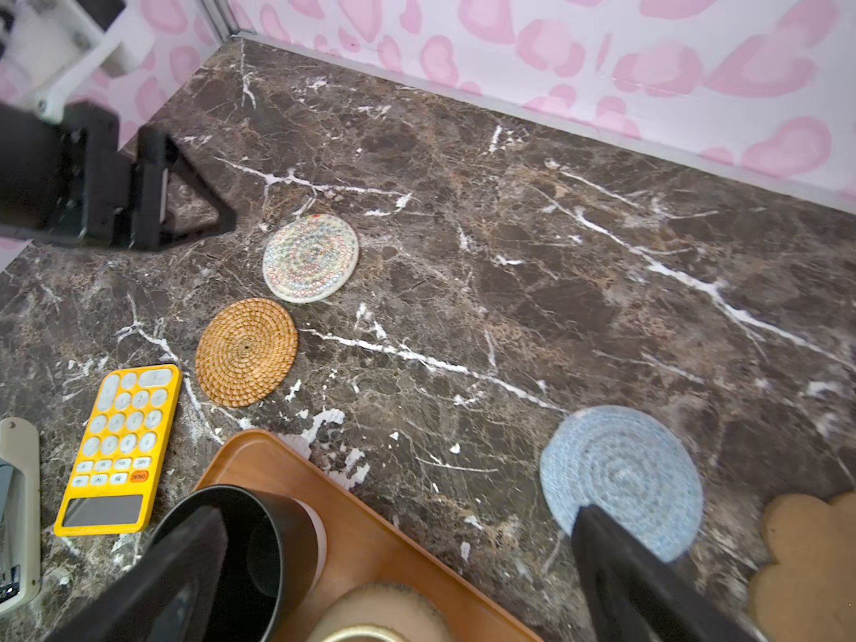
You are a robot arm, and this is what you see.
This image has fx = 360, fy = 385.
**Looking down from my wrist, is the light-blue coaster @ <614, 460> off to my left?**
Nope.

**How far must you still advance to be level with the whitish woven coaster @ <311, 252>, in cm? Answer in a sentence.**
Counting only the direction the gripper points, the whitish woven coaster @ <311, 252> is ahead of the jaw tips by 31.7 centimetres.

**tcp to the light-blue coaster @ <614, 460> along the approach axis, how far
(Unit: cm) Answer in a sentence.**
The along-axis distance from the fingertips to the light-blue coaster @ <614, 460> works out to 13.6 centimetres.

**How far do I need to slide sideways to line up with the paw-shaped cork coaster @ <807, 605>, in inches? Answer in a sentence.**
To be in line with the paw-shaped cork coaster @ <807, 605>, the fingertips should slide 10.3 inches to the right.

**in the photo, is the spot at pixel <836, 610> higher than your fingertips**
Nope.

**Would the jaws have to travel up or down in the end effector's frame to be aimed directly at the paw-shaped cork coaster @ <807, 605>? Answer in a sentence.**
To aim directly at the paw-shaped cork coaster @ <807, 605>, the end effector must shift, in its own frame, down.

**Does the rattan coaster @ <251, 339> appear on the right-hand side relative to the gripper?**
Nope.

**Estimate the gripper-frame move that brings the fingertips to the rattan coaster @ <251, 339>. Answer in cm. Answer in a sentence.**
The hand-frame displacement from the fingertips to the rattan coaster @ <251, 339> is 14.3 centimetres to the left, 9.2 centimetres down and 25.7 centimetres forward.

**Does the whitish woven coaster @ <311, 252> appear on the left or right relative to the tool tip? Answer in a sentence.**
For alignment with the whitish woven coaster @ <311, 252>, the direction of travel is left.

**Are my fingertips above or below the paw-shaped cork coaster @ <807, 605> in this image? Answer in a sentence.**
The fingertips appear above the paw-shaped cork coaster @ <807, 605> in the image.

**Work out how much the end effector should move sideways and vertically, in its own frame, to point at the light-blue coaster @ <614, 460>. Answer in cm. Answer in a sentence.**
Aligning the claw with the light-blue coaster @ <614, 460> in the end effector's frame takes 16.8 centimetres to the right and 12.3 centimetres down.

